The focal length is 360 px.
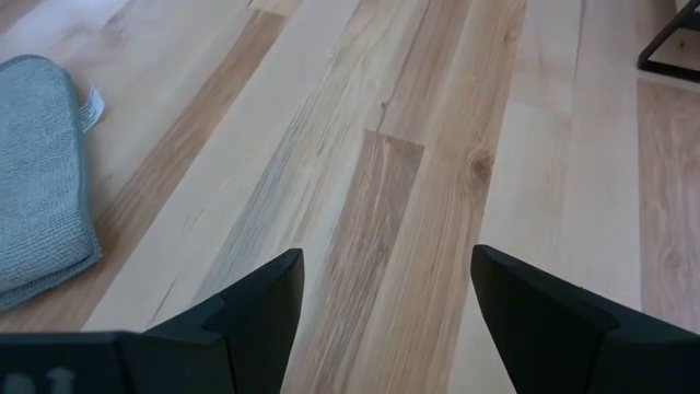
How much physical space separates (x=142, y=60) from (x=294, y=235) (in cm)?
18.0

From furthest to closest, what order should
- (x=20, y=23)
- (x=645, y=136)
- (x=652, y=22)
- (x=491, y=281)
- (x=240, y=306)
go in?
1. (x=652, y=22)
2. (x=20, y=23)
3. (x=645, y=136)
4. (x=491, y=281)
5. (x=240, y=306)

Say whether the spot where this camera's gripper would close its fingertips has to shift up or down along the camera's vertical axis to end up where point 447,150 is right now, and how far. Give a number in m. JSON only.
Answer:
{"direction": "up", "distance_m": 0.051}

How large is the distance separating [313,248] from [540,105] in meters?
0.19

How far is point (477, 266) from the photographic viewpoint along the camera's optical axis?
102mm

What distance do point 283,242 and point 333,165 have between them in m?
0.06

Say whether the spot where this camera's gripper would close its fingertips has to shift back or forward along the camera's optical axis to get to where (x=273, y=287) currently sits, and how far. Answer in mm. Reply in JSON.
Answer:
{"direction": "back", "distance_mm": 31}

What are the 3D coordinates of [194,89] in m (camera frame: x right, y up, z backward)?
(-0.110, 0.077, -0.243)

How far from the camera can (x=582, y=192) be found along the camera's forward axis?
214mm

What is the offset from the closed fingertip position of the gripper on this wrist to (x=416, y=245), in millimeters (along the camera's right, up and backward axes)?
(24, -6, -86)

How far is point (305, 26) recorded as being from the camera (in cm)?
27.6

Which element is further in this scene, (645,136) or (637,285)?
(645,136)

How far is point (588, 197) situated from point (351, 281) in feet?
0.50

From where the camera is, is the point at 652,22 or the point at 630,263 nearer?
the point at 630,263

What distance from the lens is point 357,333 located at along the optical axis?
17.4cm

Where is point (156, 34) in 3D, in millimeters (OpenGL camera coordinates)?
(-150, 127, -268)

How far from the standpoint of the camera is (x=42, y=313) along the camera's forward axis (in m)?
0.17

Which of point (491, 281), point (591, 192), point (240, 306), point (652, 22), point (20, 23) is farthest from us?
point (652, 22)

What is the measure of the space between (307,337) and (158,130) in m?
0.16

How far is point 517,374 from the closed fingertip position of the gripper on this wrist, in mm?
45

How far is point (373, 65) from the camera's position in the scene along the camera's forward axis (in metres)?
0.26

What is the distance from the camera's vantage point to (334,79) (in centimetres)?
25.1

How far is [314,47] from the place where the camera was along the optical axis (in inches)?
10.45

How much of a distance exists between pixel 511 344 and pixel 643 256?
6.64 inches

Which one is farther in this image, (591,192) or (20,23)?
(20,23)

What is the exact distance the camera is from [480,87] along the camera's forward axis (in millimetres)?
252

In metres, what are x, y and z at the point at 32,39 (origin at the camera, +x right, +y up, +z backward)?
(-0.238, 0.119, -0.261)
